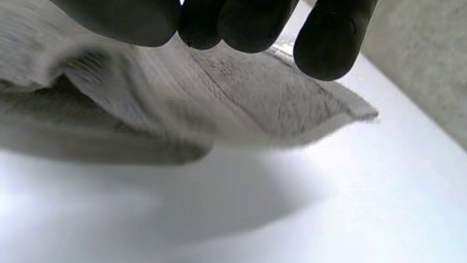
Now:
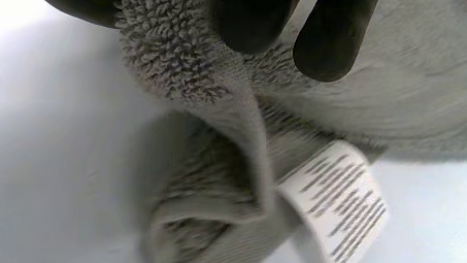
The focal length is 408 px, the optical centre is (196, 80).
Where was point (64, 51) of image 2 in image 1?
out of view
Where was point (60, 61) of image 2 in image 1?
out of view
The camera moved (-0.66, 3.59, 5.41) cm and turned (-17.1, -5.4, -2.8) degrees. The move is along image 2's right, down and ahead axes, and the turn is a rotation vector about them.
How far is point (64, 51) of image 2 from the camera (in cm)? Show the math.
In image 1: out of view, so can't triangulate
Estimated depth: about 15.5 cm
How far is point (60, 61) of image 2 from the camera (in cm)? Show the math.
In image 1: out of view, so can't triangulate
Estimated depth: about 15.2 cm
